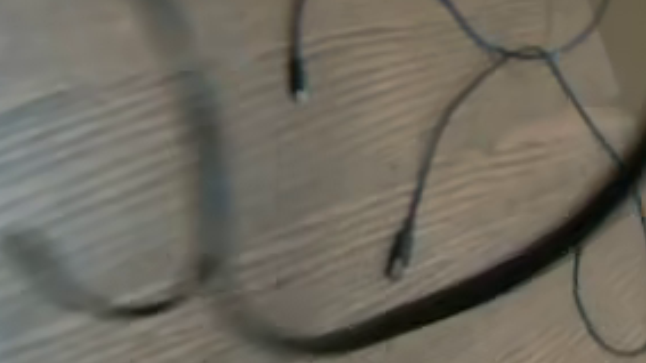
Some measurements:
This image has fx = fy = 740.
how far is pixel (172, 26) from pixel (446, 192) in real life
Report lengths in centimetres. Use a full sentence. Measured point to point, pixel (446, 192) and pixel (172, 26) are 25.2 centimeters apart.
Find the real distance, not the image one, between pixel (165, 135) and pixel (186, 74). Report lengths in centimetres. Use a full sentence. As the crow flies, pixel (165, 135) to pixel (186, 74) is 4.5 centimeters.
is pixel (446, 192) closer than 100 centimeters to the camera Yes.
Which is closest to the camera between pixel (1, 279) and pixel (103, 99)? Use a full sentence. Of pixel (103, 99) and pixel (1, 279), the one nearer the lens is pixel (1, 279).
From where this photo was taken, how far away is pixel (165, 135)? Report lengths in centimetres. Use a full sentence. Seen from the camera, pixel (165, 135) lies at a depth of 45.4 centimeters.
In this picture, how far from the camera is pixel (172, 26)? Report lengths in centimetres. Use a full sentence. In this image, the depth of pixel (172, 26) is roughly 47.6 centimeters.
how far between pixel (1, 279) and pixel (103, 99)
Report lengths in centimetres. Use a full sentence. The 3D distance between pixel (1, 279) and pixel (103, 99) comes to 11.8 centimeters.
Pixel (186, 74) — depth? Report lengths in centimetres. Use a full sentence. The camera is separated from pixel (186, 74) by 47.4 centimeters.
